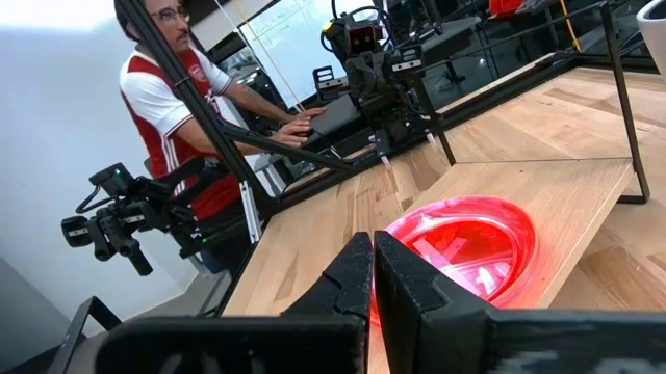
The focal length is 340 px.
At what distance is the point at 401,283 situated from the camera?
70 millimetres

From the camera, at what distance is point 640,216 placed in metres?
0.291

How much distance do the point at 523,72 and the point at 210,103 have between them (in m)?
0.698

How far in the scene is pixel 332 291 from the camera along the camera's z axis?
0.066 m

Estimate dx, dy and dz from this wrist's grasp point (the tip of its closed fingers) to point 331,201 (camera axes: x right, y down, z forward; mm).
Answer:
(-26, 7, 598)

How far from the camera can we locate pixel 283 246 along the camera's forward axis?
633mm

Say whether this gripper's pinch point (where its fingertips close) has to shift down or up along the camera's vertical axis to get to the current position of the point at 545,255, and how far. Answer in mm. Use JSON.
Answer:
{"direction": "down", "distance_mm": 31}

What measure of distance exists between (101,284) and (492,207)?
306.8 cm

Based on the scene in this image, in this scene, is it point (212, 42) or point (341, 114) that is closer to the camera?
point (341, 114)

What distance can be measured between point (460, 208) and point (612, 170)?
12.9 cm

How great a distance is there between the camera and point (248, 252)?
0.698 metres

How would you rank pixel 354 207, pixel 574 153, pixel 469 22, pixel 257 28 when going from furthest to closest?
pixel 257 28 → pixel 469 22 → pixel 354 207 → pixel 574 153

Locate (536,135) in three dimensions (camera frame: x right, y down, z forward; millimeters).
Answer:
(299, -80, 506)

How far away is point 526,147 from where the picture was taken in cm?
49.5

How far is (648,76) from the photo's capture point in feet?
1.600

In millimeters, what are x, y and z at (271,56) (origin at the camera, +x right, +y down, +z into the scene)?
(-652, -1273, 3232)

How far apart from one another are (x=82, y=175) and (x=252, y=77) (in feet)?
5.686

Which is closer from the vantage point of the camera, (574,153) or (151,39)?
(574,153)

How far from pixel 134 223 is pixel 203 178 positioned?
0.185 m

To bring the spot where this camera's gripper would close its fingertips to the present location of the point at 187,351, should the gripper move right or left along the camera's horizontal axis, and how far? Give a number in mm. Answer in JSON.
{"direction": "left", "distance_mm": 27}

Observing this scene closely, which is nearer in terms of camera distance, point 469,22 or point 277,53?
point 469,22

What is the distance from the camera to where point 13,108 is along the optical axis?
206.6 cm

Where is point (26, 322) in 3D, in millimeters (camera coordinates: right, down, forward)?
(-2256, 968, 2410)

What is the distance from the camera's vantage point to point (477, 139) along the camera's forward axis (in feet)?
1.972

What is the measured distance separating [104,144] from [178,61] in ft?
6.648

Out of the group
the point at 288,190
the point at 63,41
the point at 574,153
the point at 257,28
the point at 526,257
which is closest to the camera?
the point at 526,257

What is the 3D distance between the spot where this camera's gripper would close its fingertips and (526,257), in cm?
18.6
